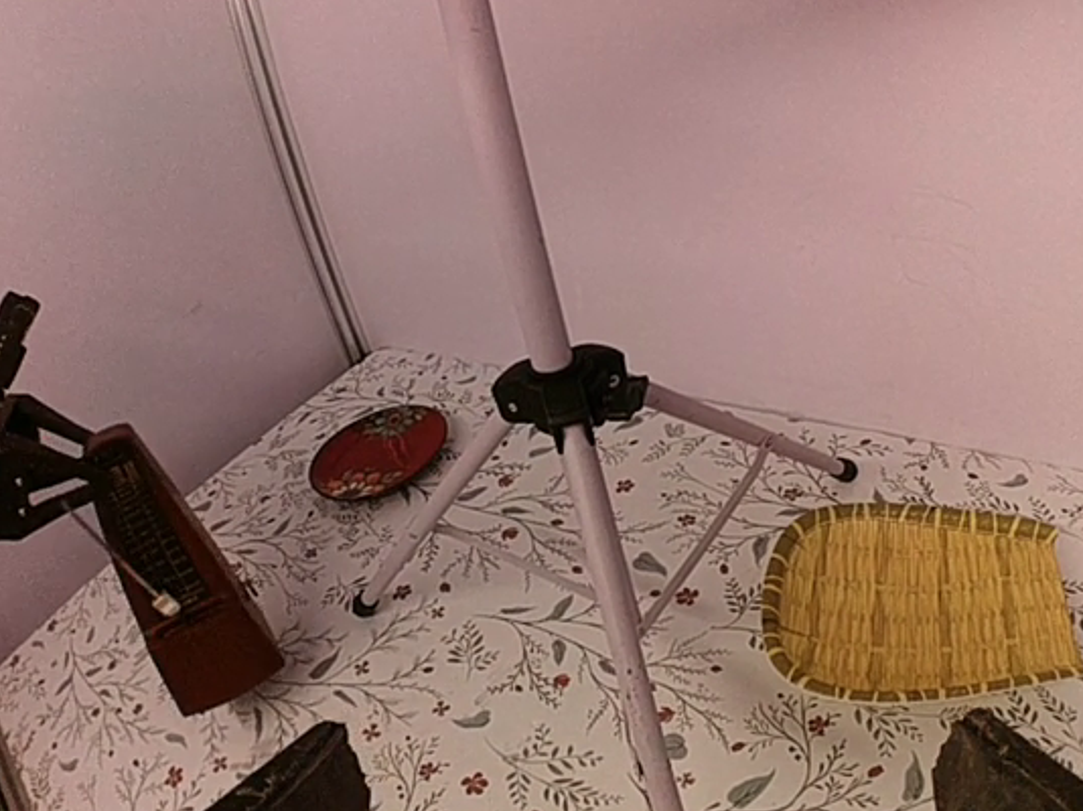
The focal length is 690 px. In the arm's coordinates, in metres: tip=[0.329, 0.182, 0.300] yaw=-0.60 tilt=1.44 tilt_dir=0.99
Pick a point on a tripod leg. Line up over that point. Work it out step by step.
Tripod leg: pixel (491, 434)
Spot straight below the gripper: below the image
Gap right in the image ~ -0.090 m
Gap up in the image ~ 0.228 m
Image right, in the arm's axes = (cos(yaw), sin(yaw)) = (cos(-0.60), sin(-0.60)) = (0.825, -0.565)
Image up, in the arm's axes = (-sin(yaw), cos(yaw)) = (0.565, 0.825)
Move = gap right * image right + gap up * image up = -0.090 * (0.825, -0.565) + 0.228 * (0.565, 0.825) = (0.055, 0.239) m
New position = tip + move = (0.329, 0.182) + (0.055, 0.239) = (0.384, 0.421) m
Length of the move = sqrt(0.055**2 + 0.239**2) = 0.245 m
Already lined up (within 0.02 m)? 0.245 >= 0.02, so no
